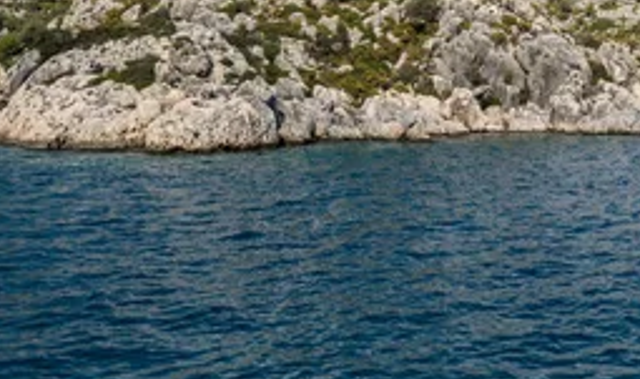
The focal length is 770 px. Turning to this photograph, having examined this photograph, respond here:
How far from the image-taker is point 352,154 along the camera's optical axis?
69974 millimetres

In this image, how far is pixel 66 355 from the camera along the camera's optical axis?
23.0 metres

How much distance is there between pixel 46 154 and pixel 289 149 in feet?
67.8

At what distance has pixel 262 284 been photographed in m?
29.1

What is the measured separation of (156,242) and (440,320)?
53.6ft

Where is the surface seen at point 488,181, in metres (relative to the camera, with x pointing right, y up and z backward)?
(11.55, 0.43, -52.27)

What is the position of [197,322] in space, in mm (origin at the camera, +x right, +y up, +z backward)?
(-3499, -3933, -25194)

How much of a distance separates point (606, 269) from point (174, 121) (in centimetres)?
5391

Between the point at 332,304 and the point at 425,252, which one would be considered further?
the point at 425,252

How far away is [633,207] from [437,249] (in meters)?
14.7

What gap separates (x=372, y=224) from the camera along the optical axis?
39.4m

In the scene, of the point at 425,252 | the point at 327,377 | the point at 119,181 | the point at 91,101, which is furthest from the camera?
the point at 91,101

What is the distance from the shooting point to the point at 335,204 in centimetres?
4505

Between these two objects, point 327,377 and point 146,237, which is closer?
point 327,377

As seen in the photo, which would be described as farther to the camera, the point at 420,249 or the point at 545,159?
the point at 545,159

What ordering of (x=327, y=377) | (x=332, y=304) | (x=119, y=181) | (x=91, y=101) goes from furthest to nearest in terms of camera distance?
(x=91, y=101) → (x=119, y=181) → (x=332, y=304) → (x=327, y=377)

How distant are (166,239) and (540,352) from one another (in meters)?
20.5

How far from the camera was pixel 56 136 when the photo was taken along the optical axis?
3126 inches

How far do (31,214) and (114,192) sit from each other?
25.3 ft

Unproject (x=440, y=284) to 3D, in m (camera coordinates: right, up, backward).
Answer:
(4.44, -3.47, -28.32)

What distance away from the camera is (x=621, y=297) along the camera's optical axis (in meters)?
25.5

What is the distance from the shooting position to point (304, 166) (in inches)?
2435

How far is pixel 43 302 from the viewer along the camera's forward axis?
27976 millimetres
